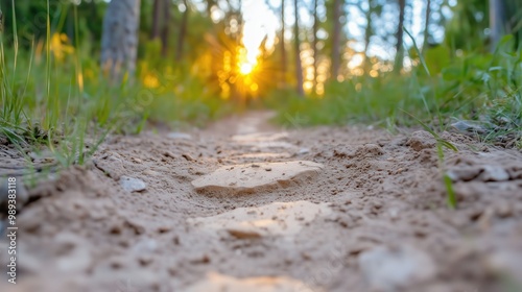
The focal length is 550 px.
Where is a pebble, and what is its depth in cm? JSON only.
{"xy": [256, 175], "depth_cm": 67.8}
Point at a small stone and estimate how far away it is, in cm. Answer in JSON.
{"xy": [263, 219], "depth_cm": 53.0}
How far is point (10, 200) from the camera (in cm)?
47.0
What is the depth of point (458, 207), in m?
0.47
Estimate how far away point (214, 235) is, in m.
0.51
